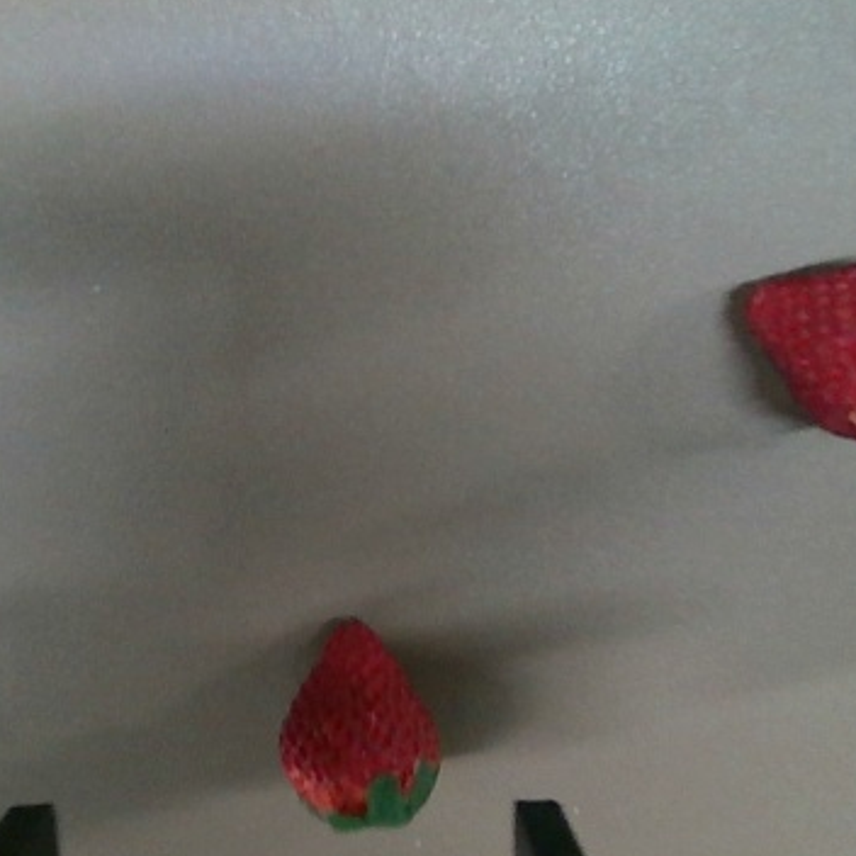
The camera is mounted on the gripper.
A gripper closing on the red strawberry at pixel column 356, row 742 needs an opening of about 1.1 in.
